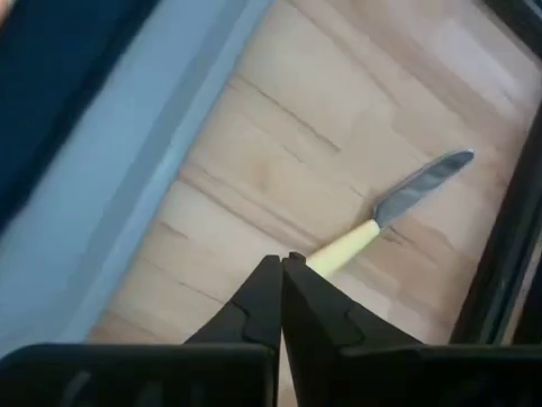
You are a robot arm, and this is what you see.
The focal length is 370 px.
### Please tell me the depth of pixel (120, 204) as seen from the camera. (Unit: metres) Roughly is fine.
0.16

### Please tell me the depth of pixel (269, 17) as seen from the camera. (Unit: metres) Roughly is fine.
0.22

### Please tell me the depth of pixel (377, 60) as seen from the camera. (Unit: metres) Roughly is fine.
0.25

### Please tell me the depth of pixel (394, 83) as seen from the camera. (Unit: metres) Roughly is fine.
0.25

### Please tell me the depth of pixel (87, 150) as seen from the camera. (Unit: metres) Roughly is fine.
0.16

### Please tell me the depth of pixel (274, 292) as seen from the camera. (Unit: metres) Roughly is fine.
0.08

